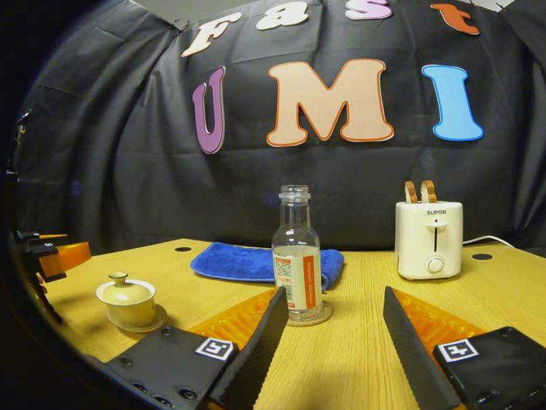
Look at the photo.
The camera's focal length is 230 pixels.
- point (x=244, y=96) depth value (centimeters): 69
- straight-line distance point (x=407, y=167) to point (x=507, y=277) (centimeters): 41
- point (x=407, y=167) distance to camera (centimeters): 51
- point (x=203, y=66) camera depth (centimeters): 77
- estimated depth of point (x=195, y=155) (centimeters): 79
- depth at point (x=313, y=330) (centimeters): 25
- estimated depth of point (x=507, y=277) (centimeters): 22
